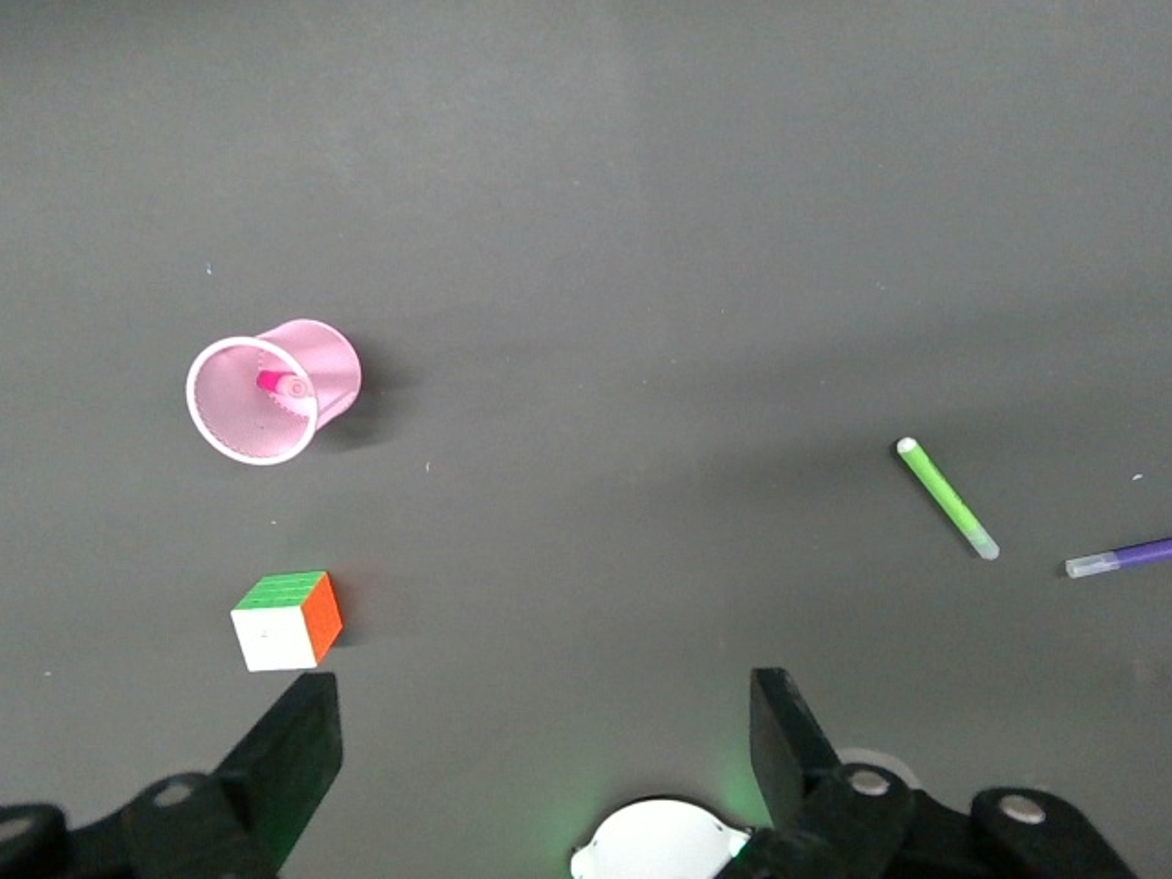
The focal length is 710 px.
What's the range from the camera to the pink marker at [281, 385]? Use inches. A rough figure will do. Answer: 19 in or so.
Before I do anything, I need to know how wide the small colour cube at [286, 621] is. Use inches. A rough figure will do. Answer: Something like 3 in.
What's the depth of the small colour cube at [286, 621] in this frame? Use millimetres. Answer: Maybe 581 mm.
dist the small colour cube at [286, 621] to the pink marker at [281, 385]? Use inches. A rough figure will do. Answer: They're about 8 in apart.
